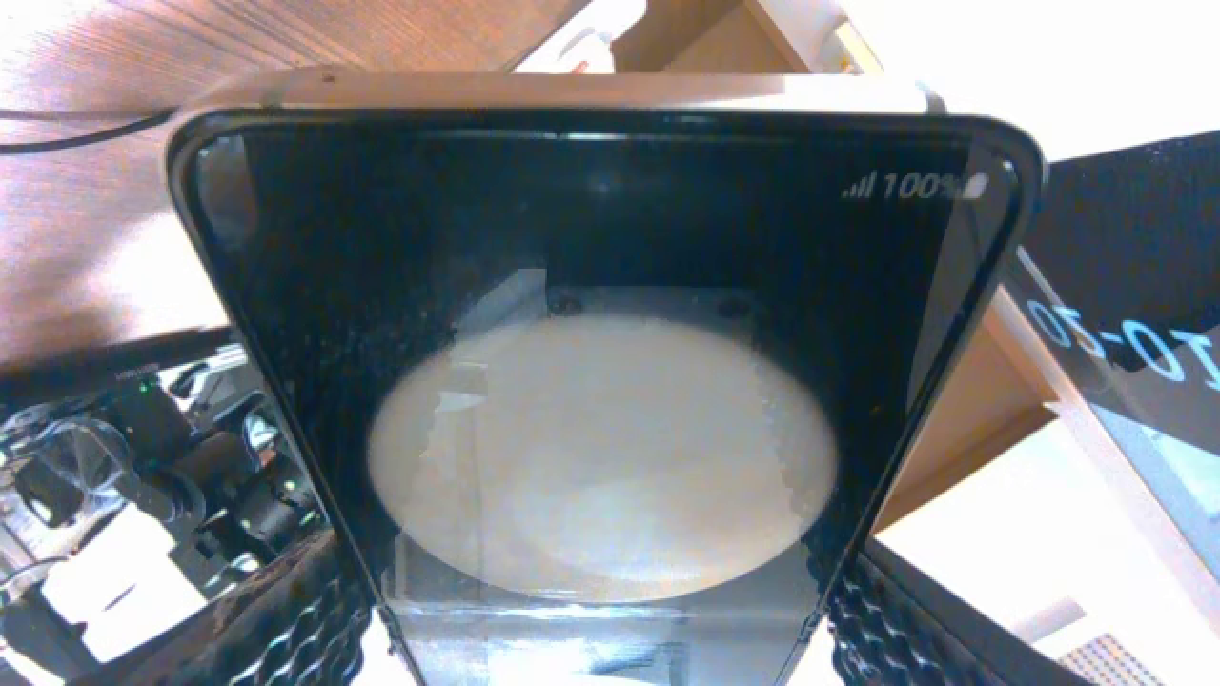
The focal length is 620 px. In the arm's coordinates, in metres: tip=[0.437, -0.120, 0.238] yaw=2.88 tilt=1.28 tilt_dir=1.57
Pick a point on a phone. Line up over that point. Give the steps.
Phone: at (603, 292)
Spot straight below the gripper: (604, 562)
Gap right in the image ≈ 0.026 m
Gap up in the image ≈ 0.030 m
Image right, in the arm's axes = (cos(yaw), sin(yaw)) = (cos(2.88), sin(2.88)) = (-0.966, 0.259)
Image up, in the arm's axes = (-sin(yaw), cos(yaw)) = (-0.259, -0.966)
Move = gap right × image right + gap up × image up = 0.026 × (-0.966, 0.259) + 0.030 × (-0.259, -0.966) = (-0.033, -0.022) m
New position = tip + move = (0.437, -0.120) + (-0.033, -0.022) = (0.404, -0.142) m
Distance to move = √((-0.033)² + (-0.022)²) = 0.040 m
Lined up already (within 0.02 m)? 0.040 ≥ 0.02, so no
